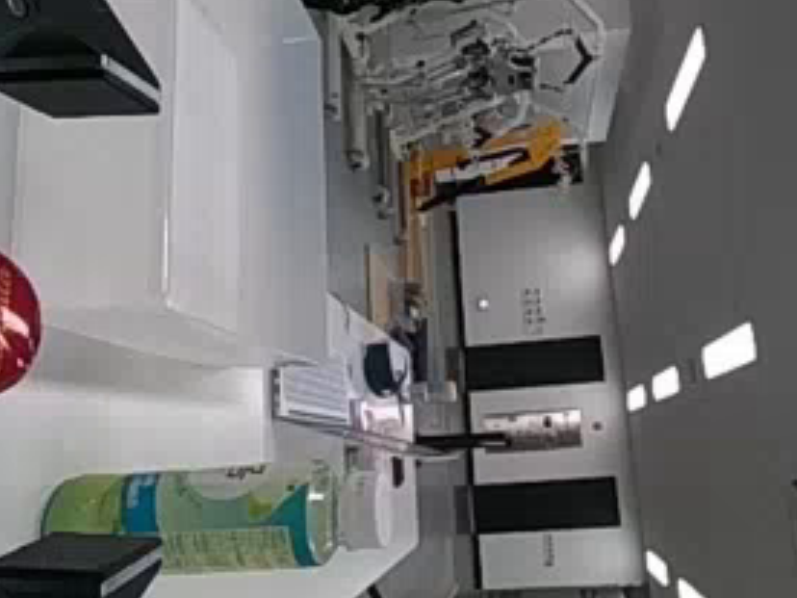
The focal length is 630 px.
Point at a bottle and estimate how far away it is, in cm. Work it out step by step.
Position in the image: (252, 518)
Opposite edges: (216, 471), (221, 569)
Span in the image = sqrt((221 - 216)**2 + (569 - 471)**2) = 98 px
Real span ~ 5.0 cm
Distance = focal length * real span / span in the image = 630 * 5.0 / 98 = 32.1 cm
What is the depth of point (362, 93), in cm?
448.6
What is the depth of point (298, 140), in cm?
60.3
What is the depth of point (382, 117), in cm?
502.9
